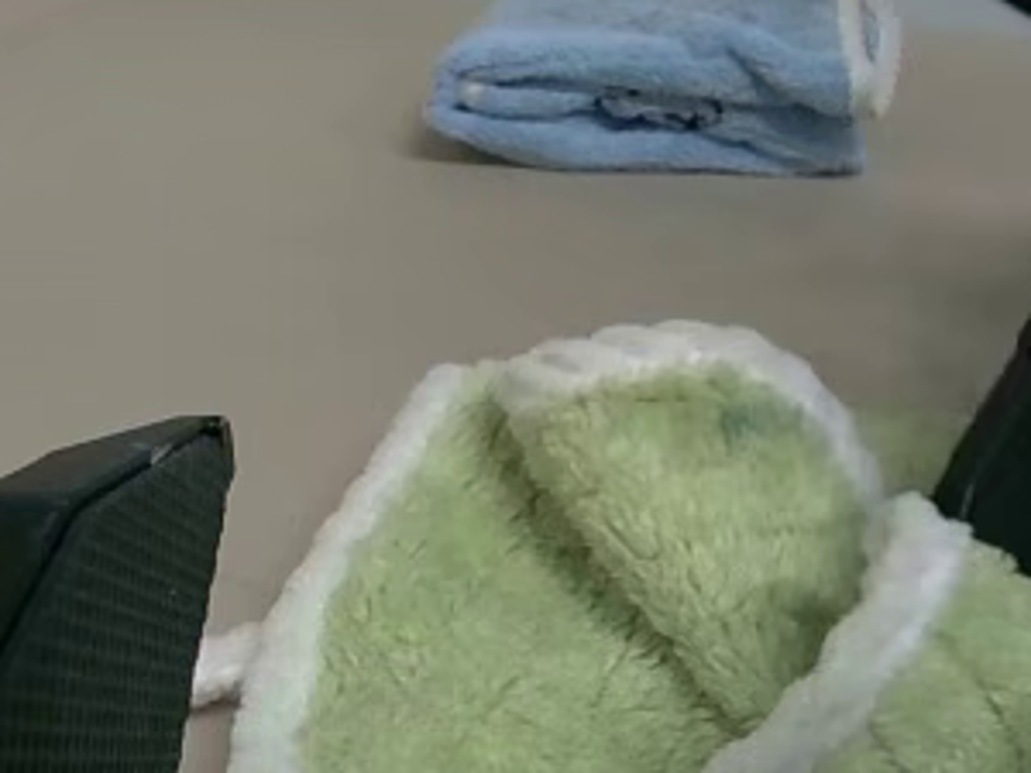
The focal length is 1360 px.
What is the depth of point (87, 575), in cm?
7.7
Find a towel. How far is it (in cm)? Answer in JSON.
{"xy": [668, 63], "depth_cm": 44.8}
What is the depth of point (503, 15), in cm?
46.9
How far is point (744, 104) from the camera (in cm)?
45.2
